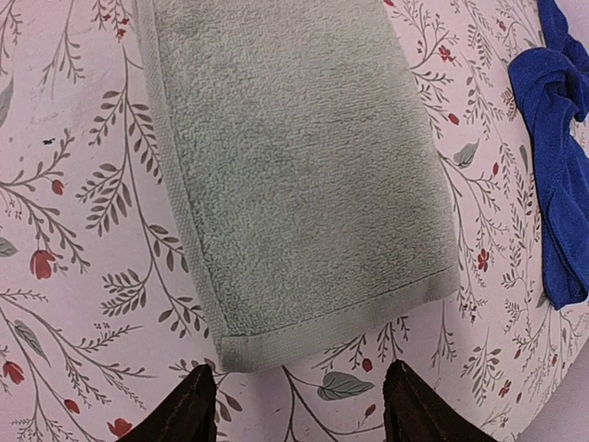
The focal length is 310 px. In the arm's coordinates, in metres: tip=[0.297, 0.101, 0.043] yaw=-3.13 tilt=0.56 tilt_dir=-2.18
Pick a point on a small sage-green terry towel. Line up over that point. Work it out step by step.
Small sage-green terry towel: pixel (307, 188)
Where the gripper would land: (278, 351)
Error right in the image ≈ 0.017 m
Error up in the image ≈ 0.065 m
Image right, in the arm's axes = (cos(yaw), sin(yaw)) = (cos(-3.13), sin(-3.13)) = (-1.000, -0.012)
Image up, in the arm's axes = (-sin(yaw), cos(yaw)) = (0.012, -1.000)
Move = error right · image right + error up · image up = 0.017 · (-1.000, -0.012) + 0.065 · (0.012, -1.000) = (-0.016, -0.065) m
Goal = tip + move = (0.297, 0.101) + (-0.016, -0.065) = (0.281, 0.036) m
Length of the move = √((-0.016)² + (-0.065)²) = 0.067 m
Lined up already (within 0.02 m)? 0.067 ≥ 0.02, so no
